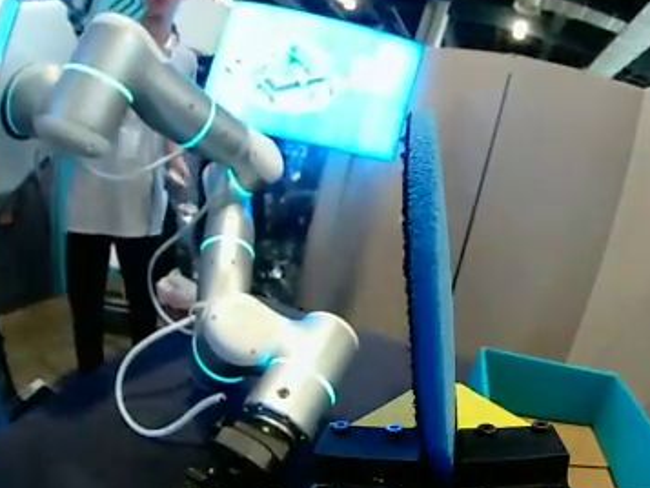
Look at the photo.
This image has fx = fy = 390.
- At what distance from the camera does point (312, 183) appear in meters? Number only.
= 2.36
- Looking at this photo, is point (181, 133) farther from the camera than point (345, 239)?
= No.
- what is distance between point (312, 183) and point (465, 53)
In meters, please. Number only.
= 1.17
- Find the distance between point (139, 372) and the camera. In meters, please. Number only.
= 0.63
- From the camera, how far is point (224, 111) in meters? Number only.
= 0.63
